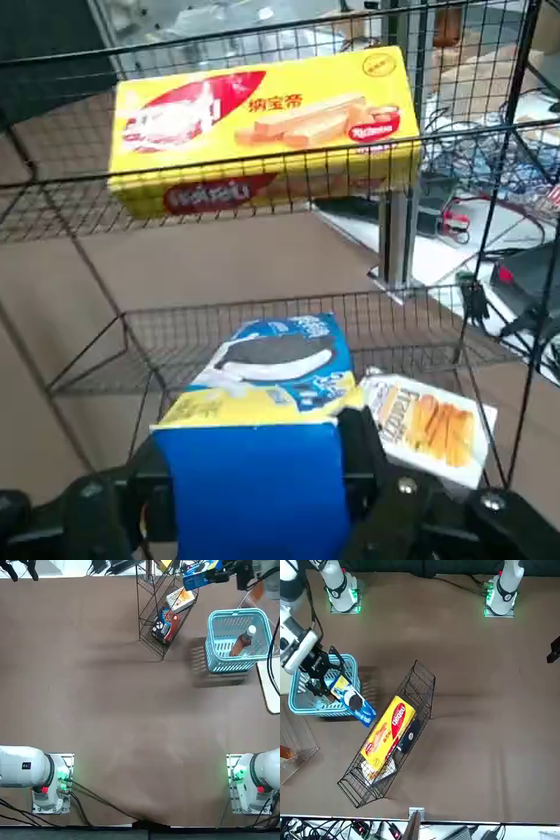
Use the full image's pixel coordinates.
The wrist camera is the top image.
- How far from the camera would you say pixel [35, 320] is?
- It's 77.8 cm away.
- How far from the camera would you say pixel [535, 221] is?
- It's 77.4 cm away.
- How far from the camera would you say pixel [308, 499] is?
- It's 11.1 cm away.
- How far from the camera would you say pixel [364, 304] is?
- It's 69.5 cm away.
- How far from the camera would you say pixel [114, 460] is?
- It's 57.6 cm away.
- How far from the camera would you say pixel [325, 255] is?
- It's 78.8 cm away.
